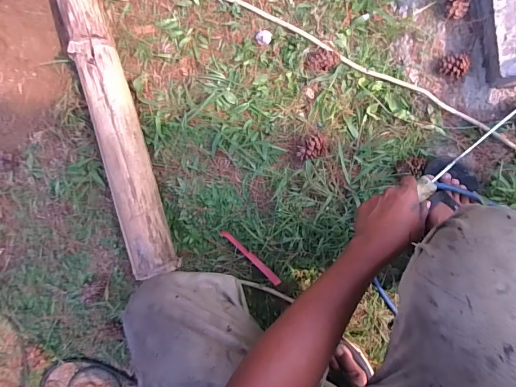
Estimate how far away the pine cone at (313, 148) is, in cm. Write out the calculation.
Edge pixels: (296, 147), (327, 147)
Actual span ≈ 6.0 cm
Span in pixels = 327 - 296 = 31 px
Focal length ≈ 370 px
Distance = focal length * actual span / span in pixels = 370 * 6.0 / 31 = 71.6 cm
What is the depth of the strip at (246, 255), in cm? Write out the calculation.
Edge pixels: (222, 230), (280, 284)
Actual span ≈ 16.0 cm
Span in pixels = sqrt((280 - 222)^2 + (284 - 230)^2) = 79 px
Distance = focal length * actual span / span in pixels = 370 * 16.0 / 79 = 74.9 cm
